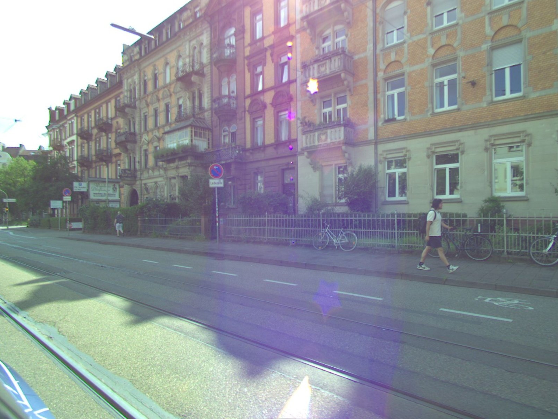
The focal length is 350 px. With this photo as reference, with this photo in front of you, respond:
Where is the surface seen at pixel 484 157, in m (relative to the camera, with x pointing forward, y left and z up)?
(14.69, -8.84, 2.17)

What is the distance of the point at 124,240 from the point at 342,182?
48.8ft

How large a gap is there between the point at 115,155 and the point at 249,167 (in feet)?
76.6

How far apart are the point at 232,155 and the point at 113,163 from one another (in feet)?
75.3

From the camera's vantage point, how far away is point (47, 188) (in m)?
42.3

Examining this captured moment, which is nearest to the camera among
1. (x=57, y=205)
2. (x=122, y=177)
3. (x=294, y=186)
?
(x=294, y=186)

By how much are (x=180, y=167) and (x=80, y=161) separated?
1012 inches

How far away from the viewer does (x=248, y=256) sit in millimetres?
12717

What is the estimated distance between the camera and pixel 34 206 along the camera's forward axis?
4191cm

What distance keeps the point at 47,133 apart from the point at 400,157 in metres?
61.3

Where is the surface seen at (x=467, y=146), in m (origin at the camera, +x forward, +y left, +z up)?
(15.15, -8.36, 2.70)

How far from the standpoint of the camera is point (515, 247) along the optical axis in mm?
9015

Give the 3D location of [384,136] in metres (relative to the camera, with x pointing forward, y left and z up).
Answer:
(17.88, -5.46, 3.66)

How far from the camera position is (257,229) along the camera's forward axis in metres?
15.9

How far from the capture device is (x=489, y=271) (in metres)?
8.24

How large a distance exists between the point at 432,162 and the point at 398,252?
7217 mm

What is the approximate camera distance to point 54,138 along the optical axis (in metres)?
56.9

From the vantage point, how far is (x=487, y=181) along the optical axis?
47.9 feet

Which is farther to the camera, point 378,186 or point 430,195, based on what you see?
point 378,186

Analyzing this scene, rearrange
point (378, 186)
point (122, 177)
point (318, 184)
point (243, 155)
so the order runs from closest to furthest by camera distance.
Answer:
1. point (378, 186)
2. point (318, 184)
3. point (243, 155)
4. point (122, 177)

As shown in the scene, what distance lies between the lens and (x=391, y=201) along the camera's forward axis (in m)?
17.9

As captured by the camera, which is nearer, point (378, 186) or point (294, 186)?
point (378, 186)

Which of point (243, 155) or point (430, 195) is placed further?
point (243, 155)
